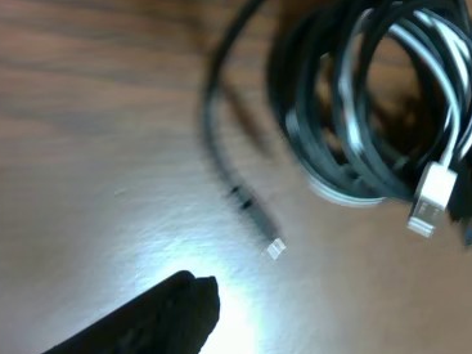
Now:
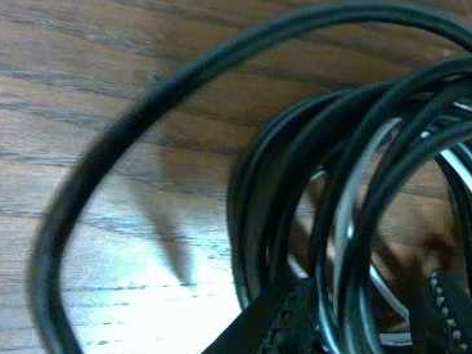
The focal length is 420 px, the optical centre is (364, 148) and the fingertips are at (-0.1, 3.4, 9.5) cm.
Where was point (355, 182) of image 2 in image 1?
[350, 53]
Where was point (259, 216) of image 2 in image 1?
[298, 81]
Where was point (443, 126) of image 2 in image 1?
[396, 8]
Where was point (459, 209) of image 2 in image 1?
[418, 72]
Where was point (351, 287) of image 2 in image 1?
[357, 99]
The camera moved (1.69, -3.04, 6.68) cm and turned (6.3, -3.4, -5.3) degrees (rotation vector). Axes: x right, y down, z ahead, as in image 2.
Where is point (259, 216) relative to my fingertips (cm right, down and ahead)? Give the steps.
Match in image 1: (298, 81)
Lens distortion: small
With the camera's turn undone = (298, 81) rotated by (-6.3, 3.4, 5.3) degrees = (328, 123)
Parallax in y = 123 - 216 = -93 px
Pixels from centre = 123 - 148 = -25 px
Depth = (focal length * move down - pixels from centre * move ahead) / parallax = (420 * (-3.04) - (-25) * 6.68) / (-93) = (-1276.8 - (-167)) / (-93) = -1109.8 / (-93) = 11.9 cm
Right of the camera = (x - centre x) * depth / focal length = (259 - 364) * 11.9 / 420 = -3.0 cm
Down from the camera = (y - centre y) * depth / focal length = (216 - 148) * 11.9 / 420 = 1.9 cm
From the fingertips = (right, down, depth) - fingertips = (-3.0, 1.9, 11.9) - (-0.1, 3.4, 9.5) = (-2.9, -1.5, 2.4) cm
Would closing now pinch that exact spot? no
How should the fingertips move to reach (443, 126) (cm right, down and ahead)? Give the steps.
Match in image 1: (396, 8)
Lens distortion: small
With the camera's turn undone = (396, 8) rotated by (-6.3, 3.4, 5.3) degrees = (430, 61)
Parallax in y = 61 - 126 = -65 px
Pixels from centre = 61 - 148 = -87 px
Depth = (focal length * move down - pixels from centre * move ahead) / parallax = (420 * (-3.04) - (-87) * 6.68) / (-65) = (-1276.8 - (-581.16)) / (-65) = -695.64 / (-65) = 10.7 cm
Right of the camera = (x - centre x) * depth / focal length = (443 - 364) * 10.7 / 420 = 2.0 cm
Down from the camera = (y - centre y) * depth / focal length = (126 - 148) * 10.7 / 420 = -0.6 cm
From the fingertips = (right, down, depth) - fingertips = (2.0, -0.6, 10.7) - (-0.1, 3.4, 9.5) = (2.1, -4.0, 1.2) cm
Would closing now pinch that exact spot? no
